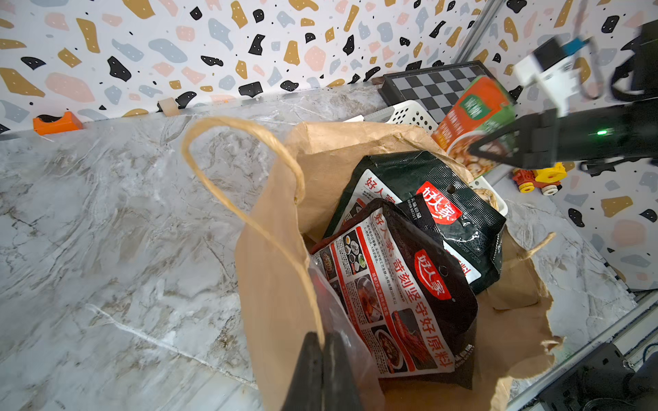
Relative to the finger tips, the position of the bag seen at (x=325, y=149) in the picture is higher.
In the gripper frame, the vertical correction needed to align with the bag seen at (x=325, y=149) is 0.046 m up.
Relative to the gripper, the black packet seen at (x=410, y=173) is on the right.
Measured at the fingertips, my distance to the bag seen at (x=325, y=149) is 0.142 m.
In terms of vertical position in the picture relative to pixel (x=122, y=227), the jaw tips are further down.
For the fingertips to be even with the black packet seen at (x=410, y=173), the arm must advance 0.172 m.
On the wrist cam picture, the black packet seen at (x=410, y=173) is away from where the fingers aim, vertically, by 0.014 m up.
